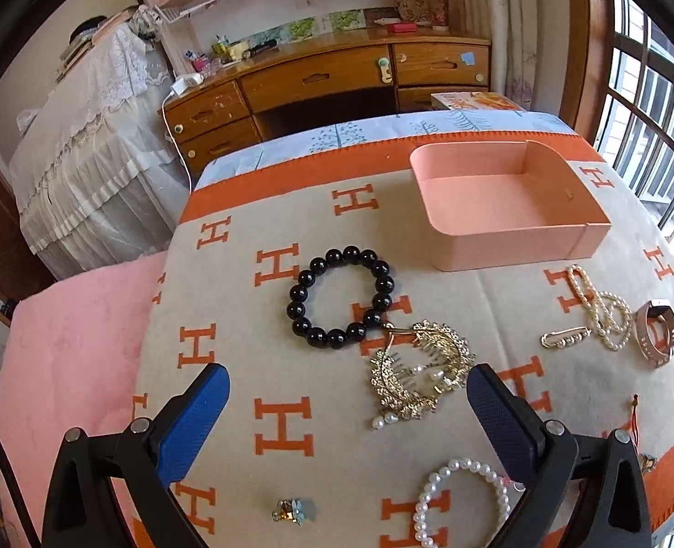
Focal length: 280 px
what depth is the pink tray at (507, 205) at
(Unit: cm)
24.8 centimeters.
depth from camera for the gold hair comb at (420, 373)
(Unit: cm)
18.1 centimeters.
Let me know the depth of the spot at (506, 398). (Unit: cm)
7.5 centimeters.
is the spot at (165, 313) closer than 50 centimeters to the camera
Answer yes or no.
Yes.
